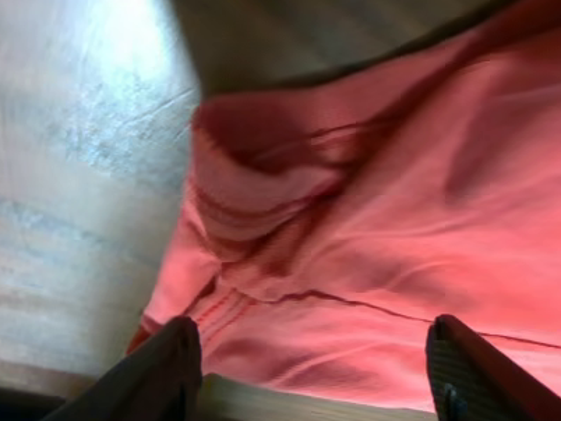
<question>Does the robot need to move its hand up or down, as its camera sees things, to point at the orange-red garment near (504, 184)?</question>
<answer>up</answer>
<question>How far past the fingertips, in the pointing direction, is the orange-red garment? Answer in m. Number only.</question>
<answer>0.022</answer>
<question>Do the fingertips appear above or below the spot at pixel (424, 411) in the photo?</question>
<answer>above</answer>
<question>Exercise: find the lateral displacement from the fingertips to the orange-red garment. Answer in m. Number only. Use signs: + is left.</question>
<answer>-0.044</answer>
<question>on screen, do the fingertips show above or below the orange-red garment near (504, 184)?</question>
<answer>below</answer>
